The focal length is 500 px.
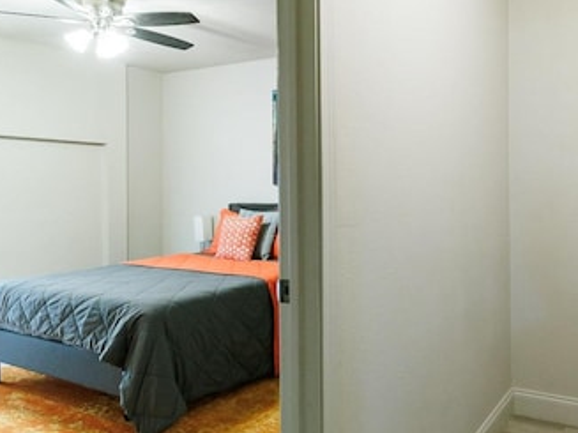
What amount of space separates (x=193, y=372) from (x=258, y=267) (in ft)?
3.73

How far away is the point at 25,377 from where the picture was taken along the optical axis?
375 cm

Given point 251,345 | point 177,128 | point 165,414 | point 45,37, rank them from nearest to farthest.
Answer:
point 165,414 < point 251,345 < point 45,37 < point 177,128

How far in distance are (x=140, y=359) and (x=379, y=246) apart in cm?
164

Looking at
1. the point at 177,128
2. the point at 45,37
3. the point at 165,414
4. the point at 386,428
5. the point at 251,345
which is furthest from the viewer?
the point at 177,128

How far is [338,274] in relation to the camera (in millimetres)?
1259

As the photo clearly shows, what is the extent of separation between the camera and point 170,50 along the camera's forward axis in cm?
478

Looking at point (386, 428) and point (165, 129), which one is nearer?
point (386, 428)

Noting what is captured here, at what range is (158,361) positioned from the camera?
2.69m

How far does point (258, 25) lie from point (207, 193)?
2.10 meters

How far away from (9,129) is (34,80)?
493mm

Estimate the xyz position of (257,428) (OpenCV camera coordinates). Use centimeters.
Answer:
(-13, 107, 269)

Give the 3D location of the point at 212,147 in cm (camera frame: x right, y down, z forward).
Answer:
(-73, -73, 546)

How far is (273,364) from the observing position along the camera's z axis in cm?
332

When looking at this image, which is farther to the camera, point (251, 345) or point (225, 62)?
point (225, 62)

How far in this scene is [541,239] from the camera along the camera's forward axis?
2.31 metres

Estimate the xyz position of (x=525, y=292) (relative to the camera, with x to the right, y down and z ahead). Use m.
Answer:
(1.21, 0.39, 2.38)

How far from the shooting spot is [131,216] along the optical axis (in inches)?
222

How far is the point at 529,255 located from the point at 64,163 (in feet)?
14.3

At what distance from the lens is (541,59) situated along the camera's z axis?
2254 mm

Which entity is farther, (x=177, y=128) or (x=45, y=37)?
(x=177, y=128)

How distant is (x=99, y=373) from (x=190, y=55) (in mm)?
3138

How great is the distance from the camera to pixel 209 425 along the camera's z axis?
9.11 feet
